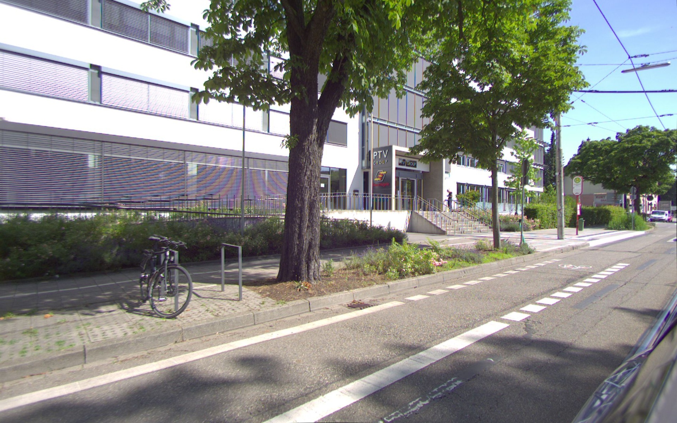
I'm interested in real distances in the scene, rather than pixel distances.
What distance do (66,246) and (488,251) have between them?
1218 cm

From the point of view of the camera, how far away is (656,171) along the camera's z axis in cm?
3291

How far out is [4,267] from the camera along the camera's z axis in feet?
23.7

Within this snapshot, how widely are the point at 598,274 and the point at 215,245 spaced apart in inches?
386

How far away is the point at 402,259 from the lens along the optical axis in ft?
27.1

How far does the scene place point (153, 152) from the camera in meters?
16.0

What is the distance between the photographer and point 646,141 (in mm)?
29180

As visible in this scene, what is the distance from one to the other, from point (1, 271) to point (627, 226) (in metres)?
35.9

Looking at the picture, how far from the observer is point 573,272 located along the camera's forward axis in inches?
344

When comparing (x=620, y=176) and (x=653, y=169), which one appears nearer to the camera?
(x=653, y=169)

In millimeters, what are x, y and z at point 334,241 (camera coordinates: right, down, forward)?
(19, 1248, 13313)

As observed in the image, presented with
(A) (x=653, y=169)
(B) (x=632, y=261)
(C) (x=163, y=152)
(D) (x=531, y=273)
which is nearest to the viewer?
(D) (x=531, y=273)

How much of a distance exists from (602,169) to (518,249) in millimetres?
28773

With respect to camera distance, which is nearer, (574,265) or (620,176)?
(574,265)

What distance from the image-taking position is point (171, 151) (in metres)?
16.5

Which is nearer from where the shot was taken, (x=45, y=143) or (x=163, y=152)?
(x=45, y=143)

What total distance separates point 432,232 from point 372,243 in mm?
7517

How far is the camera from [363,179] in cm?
2634

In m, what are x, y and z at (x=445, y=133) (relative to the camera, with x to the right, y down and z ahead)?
(3.52, -2.25, 11.00)

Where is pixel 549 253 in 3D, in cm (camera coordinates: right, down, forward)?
(802, 166, 1305)

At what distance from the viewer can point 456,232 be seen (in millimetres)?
20746

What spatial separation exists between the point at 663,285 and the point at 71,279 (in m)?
12.1

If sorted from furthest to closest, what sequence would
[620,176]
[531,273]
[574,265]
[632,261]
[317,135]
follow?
[620,176], [317,135], [632,261], [574,265], [531,273]
